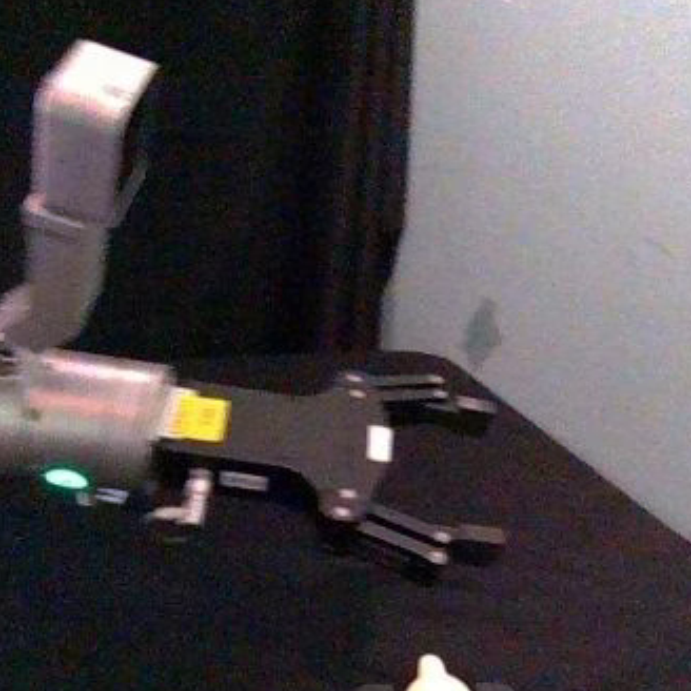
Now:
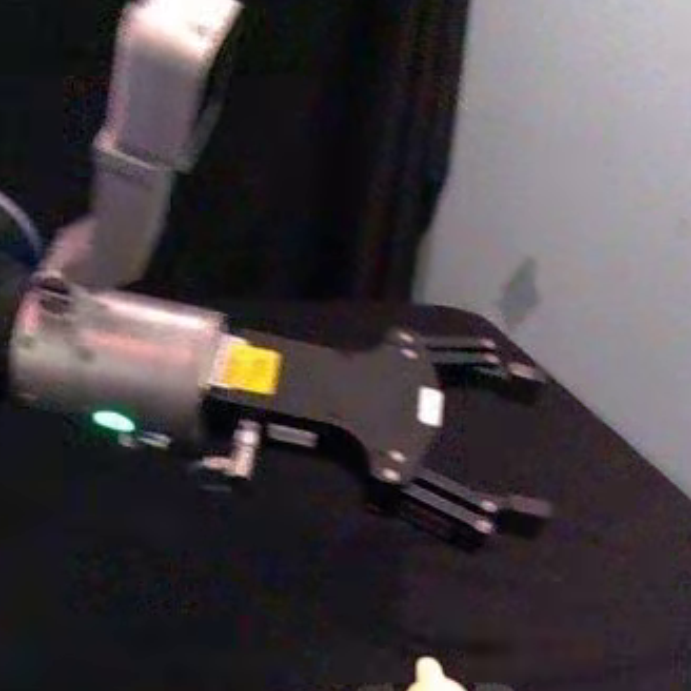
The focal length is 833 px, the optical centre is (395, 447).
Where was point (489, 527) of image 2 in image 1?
[444, 558]
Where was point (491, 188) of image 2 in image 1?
[446, 232]
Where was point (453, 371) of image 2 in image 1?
[402, 408]
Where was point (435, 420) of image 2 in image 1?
[385, 456]
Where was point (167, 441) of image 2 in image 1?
[123, 496]
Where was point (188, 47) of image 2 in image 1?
[105, 108]
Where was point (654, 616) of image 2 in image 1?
[628, 638]
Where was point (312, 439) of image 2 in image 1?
[264, 483]
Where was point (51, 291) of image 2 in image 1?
out of view
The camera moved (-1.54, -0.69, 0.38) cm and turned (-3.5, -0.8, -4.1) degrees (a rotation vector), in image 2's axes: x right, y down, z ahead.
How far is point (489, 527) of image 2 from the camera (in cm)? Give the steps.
Match in image 1: (444, 558)
Lens distortion: small
Corrected for the turn = (444, 558) rotated by (3.5, 0.8, 4.1) degrees = (449, 510)
Shift in x = 449 - 489 = -40 px
Pixels from centre = 449 - 395 = 54 px
Depth = (focal length * move right - pixels from centre * move ahead) / shift = (833 * (-1.54) - 54 * 0.38) / (-40) = (-1282.82 - 20.52) / (-40) = -1303.34 / (-40) = 32.6 cm
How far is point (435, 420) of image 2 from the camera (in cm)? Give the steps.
Match in image 1: (385, 456)
Lens distortion: small
Corrected for the turn = (385, 456) rotated by (3.5, 0.8, 4.1) degrees = (398, 405)
Shift in x = 398 - 435 = -37 px
Pixels from centre = 398 - 395 = 3 px
Depth = (focal length * move right - pixels from centre * move ahead) / shift = (833 * (-1.54) - 3 * 0.38) / (-37) = (-1282.82 - 1.14) / (-37) = -1283.96 / (-37) = 34.7 cm
